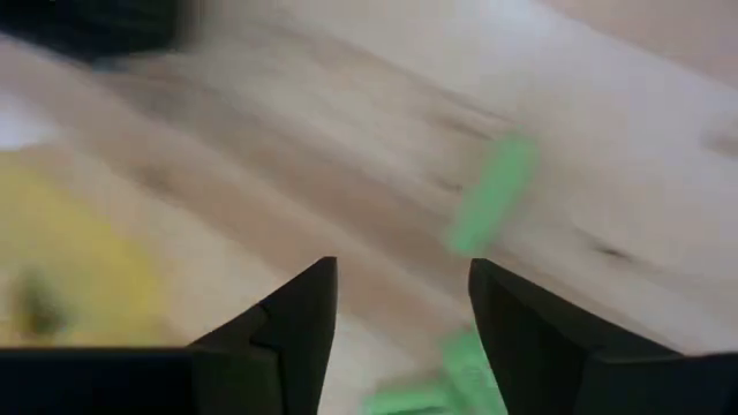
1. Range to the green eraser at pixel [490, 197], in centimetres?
17.2 centimetres
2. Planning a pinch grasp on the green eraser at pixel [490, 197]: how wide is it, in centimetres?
1.8 centimetres
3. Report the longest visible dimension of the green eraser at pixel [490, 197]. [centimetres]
6.2 centimetres
